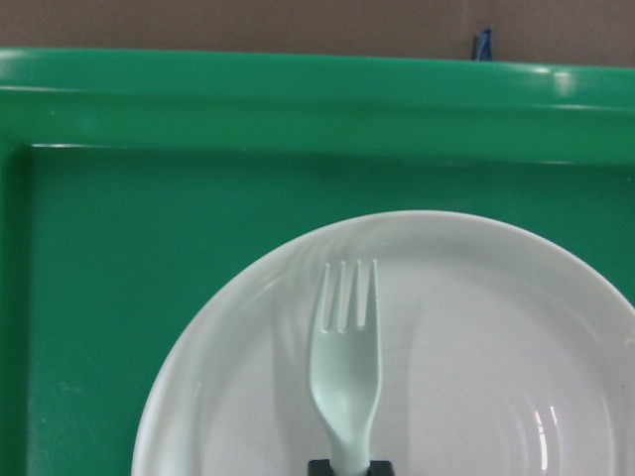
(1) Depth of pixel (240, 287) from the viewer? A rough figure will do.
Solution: Pixel (240, 287) is at a depth of 151 millimeters.
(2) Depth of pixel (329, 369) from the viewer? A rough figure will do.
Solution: Pixel (329, 369) is at a depth of 147 millimeters.
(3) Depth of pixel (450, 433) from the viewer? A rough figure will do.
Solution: Pixel (450, 433) is at a depth of 167 millimeters.
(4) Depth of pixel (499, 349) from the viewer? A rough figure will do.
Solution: Pixel (499, 349) is at a depth of 167 millimeters.
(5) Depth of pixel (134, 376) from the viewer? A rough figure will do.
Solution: Pixel (134, 376) is at a depth of 172 millimeters.
